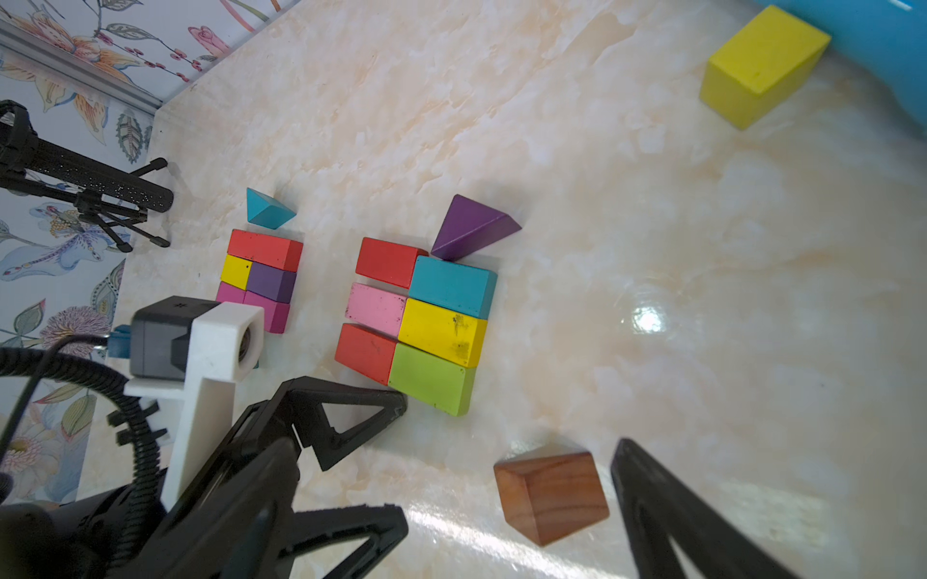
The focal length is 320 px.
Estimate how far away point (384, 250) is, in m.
0.259
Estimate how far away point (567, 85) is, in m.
0.220
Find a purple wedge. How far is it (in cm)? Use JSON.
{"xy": [472, 227], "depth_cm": 20.4}
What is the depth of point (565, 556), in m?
0.178
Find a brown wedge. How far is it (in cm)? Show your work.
Pixel: (552, 491)
Edge pixels: (503, 510), (598, 477)
Span in pixels = √((598 − 503)² + (510 − 477)²) = 101 px
Real span ≈ 5.7 cm
Distance = focal length × real span ÷ span in pixels = 320 × 5.7 ÷ 101 = 18.1 cm
